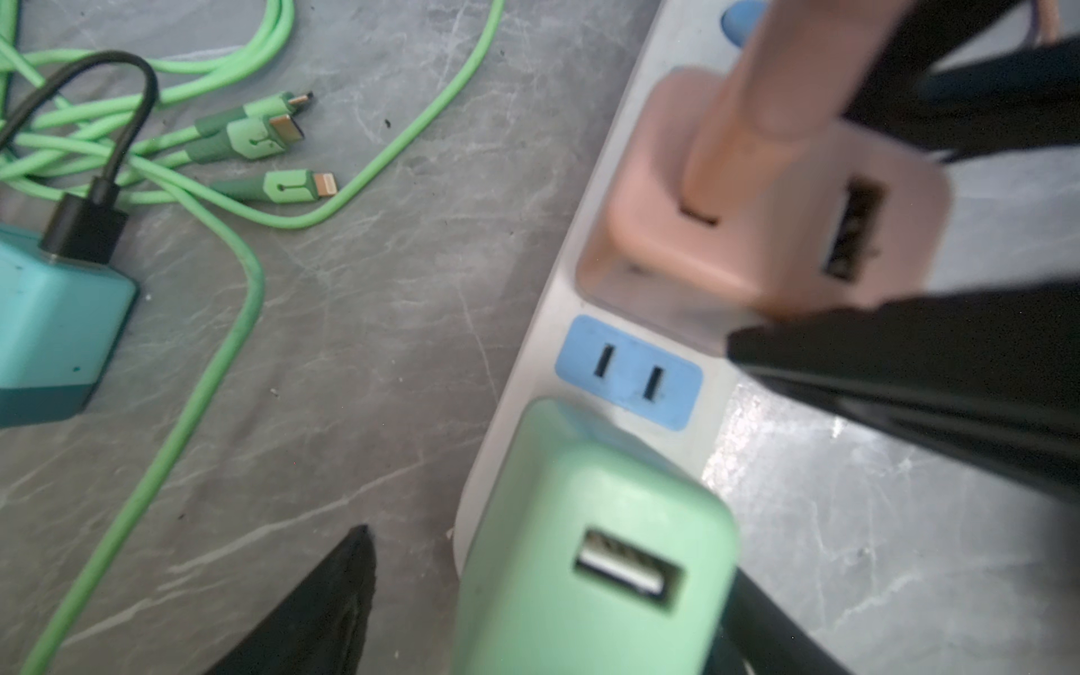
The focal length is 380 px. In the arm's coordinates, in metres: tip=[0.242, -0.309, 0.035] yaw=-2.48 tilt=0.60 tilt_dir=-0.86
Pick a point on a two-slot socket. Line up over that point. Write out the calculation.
Two-slot socket: at (609, 361)
Going straight down, the gripper lands at: (525, 517)
Gap right in the picture ~ 0.020 m
Gap up in the picture ~ 0.042 m
Picture right, in the arm's axes = (cos(yaw), sin(yaw)) = (cos(-2.48), sin(-2.48)) = (-0.789, -0.614)
Picture up, in the arm's axes = (-sin(yaw), cos(yaw)) = (0.614, -0.789)
Move = gap right * picture right + gap up * picture up = 0.020 * (-0.789, -0.614) + 0.042 * (0.614, -0.789) = (0.010, -0.045) m
Target = tip + move = (0.242, -0.309) + (0.010, -0.045) = (0.252, -0.354) m
Distance to move = sqrt(0.010**2 + (-0.045)**2) = 0.046 m
Lined up before the move (within 0.02 m)? 0.046 >= 0.02, so no
